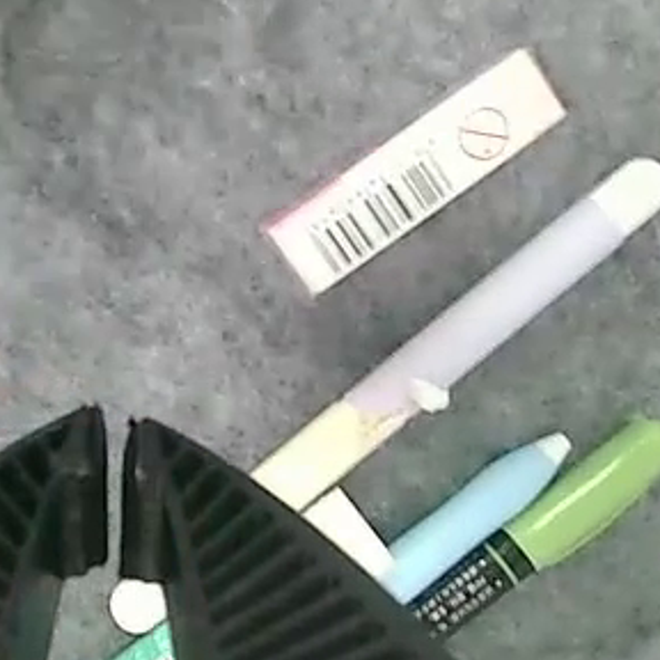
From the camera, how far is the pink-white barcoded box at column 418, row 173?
Roughly 195 mm.
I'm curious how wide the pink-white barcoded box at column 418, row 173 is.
Around 17 mm, I'd say.
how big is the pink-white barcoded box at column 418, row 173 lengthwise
My estimate is 59 mm.
